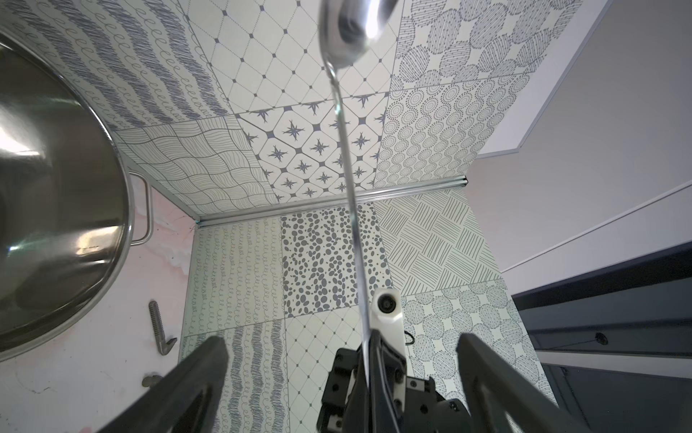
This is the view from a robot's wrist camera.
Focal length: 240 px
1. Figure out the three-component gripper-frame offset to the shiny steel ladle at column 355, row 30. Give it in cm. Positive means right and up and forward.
(0.9, 11.3, 11.2)
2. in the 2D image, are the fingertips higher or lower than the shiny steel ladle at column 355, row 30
lower
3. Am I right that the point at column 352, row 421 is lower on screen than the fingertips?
yes
